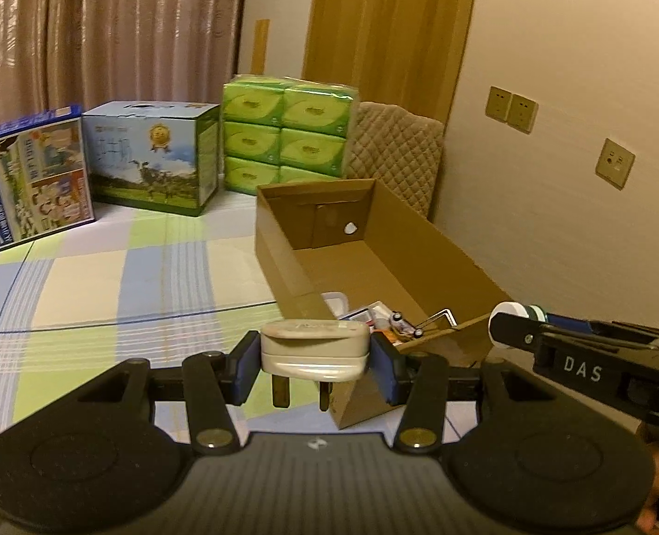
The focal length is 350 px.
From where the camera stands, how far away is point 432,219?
117.5 cm

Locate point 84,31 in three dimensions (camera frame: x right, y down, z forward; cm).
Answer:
(-101.0, -97.5, 91.4)

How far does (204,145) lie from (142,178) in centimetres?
14.4

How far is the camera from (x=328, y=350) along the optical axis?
134 mm

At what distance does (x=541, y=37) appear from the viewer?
2.056 feet

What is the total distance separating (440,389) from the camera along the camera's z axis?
8.1cm

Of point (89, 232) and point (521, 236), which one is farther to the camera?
point (521, 236)

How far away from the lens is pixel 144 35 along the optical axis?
1076 mm

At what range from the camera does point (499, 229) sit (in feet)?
3.02

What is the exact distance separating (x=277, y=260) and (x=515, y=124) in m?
0.77

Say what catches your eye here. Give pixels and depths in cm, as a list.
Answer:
- open cardboard box (372, 257): 62.7 cm
- cow-print carton (154, 164): 58.2 cm
- blue milk carton box (23, 188): 43.4 cm
- white three-pin plug adapter (314, 349): 13.5 cm
- checked cloth (116, 285): 47.0 cm

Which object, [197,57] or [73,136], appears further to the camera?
[197,57]

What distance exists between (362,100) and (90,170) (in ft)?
2.27

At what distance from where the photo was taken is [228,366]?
106 millimetres

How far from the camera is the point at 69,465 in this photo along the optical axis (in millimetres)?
42

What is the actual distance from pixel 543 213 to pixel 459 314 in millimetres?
531

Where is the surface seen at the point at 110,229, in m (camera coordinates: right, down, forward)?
(-0.422, -0.071, 0.574)

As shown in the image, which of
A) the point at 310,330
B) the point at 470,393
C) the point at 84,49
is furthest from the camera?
the point at 84,49
